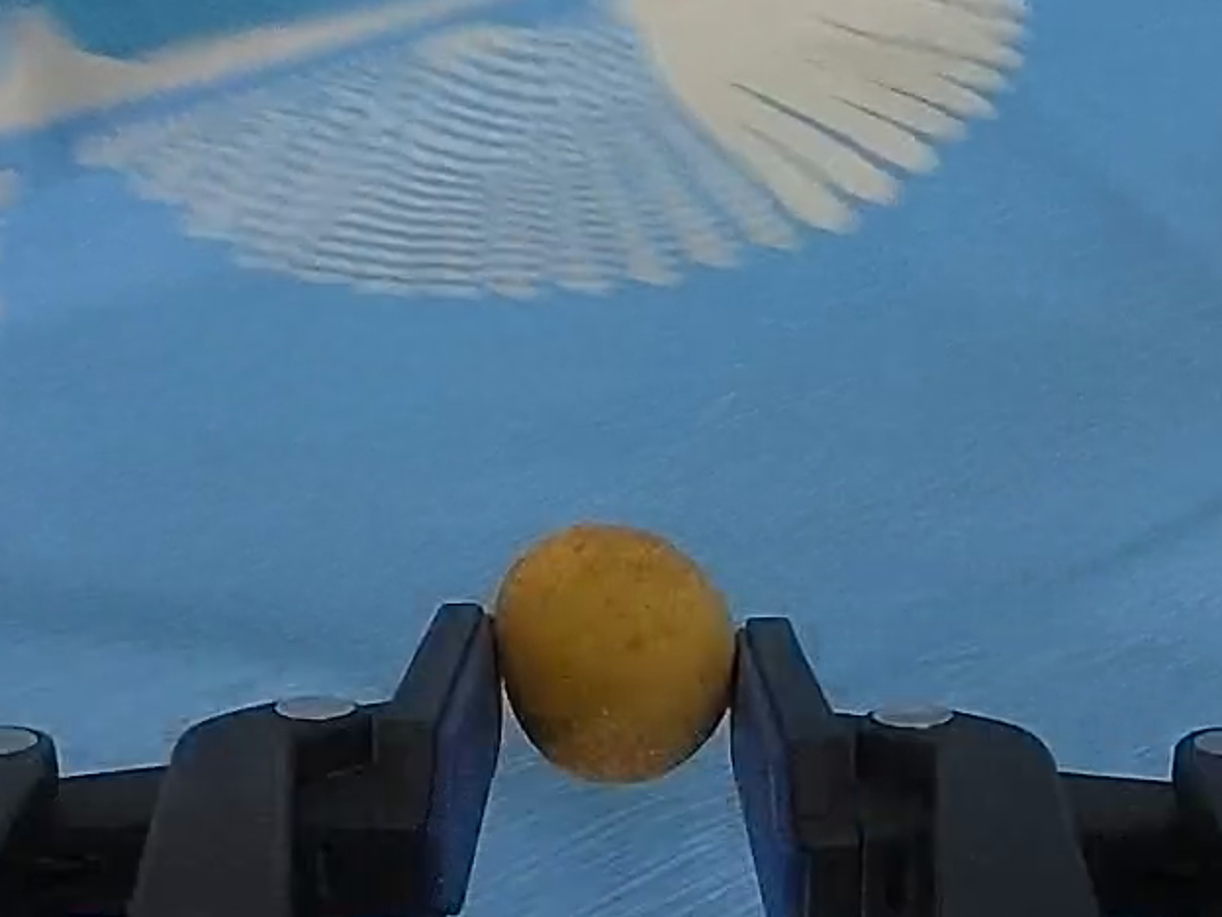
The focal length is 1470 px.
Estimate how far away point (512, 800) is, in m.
0.213
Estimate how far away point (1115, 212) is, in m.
0.327
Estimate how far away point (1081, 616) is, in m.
0.240
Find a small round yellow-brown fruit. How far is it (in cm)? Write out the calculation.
Position in the image: (615, 631)
Endpoints: (613, 528), (613, 782)
Apparent size = 782 - 528 = 254 px
True size ≈ 2.3 cm
Distance from the camera = focal length × true size / apparent size = 1470 × 2.3 / 254 = 13.3 cm
